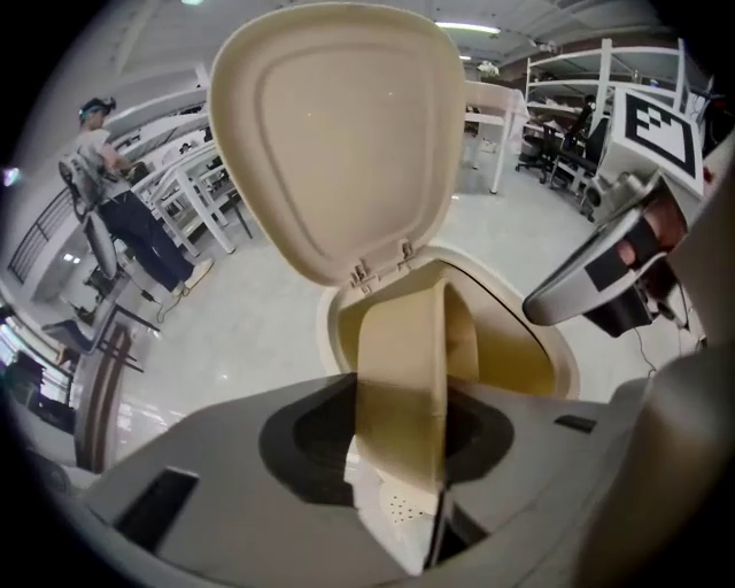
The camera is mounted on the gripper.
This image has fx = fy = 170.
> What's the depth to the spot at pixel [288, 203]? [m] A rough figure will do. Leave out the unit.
0.12
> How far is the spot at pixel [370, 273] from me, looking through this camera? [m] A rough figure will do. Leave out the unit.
0.21
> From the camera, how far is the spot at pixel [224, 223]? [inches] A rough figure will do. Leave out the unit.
59
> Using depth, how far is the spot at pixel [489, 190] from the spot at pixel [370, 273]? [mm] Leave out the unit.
1476
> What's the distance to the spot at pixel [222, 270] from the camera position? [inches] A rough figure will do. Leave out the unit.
38
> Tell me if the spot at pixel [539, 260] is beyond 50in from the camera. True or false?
false
